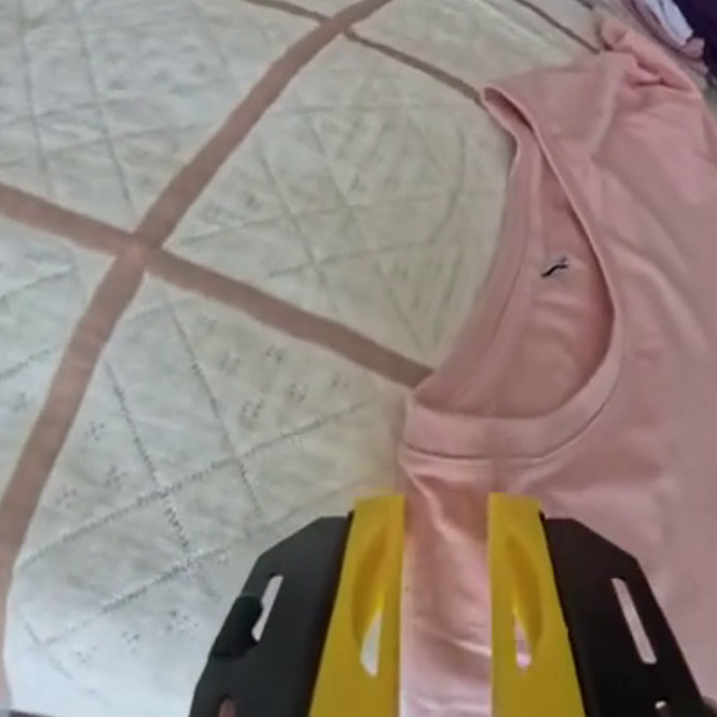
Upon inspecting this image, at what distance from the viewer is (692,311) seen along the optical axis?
0.312 metres

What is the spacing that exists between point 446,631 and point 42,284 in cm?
21.7

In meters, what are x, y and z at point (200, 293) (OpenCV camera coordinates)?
(-0.065, -0.029, 0.210)

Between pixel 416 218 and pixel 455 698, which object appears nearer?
pixel 455 698

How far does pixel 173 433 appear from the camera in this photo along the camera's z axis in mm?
184

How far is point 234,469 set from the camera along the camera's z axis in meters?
0.186

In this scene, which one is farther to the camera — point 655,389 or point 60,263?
point 655,389

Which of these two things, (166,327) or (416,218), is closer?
(166,327)

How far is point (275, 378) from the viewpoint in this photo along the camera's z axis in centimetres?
20.7

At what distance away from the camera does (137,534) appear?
166 mm

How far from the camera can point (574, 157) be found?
32.5 cm

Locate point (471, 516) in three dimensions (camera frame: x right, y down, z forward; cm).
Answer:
(4.8, 6.6, 20.2)

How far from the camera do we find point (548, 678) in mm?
63

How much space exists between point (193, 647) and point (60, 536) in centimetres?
6.3

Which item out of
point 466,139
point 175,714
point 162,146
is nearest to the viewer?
point 175,714

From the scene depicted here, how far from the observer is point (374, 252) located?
9.85 inches

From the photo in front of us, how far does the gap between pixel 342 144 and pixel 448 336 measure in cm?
12.2

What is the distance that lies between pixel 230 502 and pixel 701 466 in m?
0.273

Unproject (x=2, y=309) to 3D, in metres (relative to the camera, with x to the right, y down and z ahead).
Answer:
(-0.139, -0.028, 0.176)

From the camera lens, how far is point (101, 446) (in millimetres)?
175

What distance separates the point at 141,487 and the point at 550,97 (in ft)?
1.193

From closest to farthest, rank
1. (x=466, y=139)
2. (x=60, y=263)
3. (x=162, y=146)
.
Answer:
(x=60, y=263) < (x=162, y=146) < (x=466, y=139)

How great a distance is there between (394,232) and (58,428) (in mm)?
178
